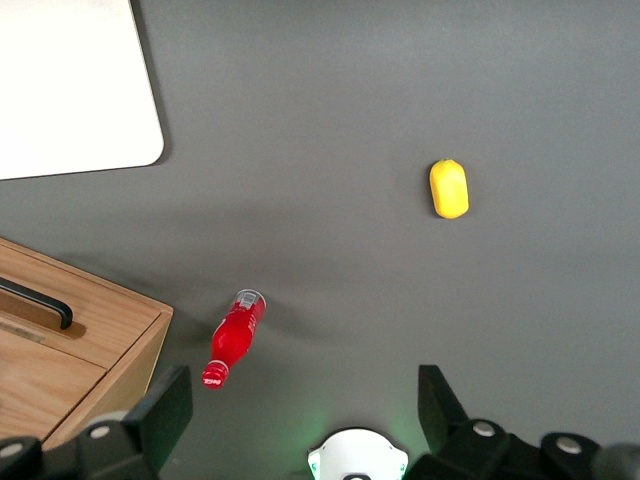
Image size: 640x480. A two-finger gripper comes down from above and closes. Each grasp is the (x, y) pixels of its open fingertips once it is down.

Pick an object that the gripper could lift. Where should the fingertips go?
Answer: [[203, 352], [239, 369]]

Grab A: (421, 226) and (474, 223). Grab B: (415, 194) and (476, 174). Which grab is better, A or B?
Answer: B

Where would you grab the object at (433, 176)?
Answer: [[423, 192], [468, 183]]

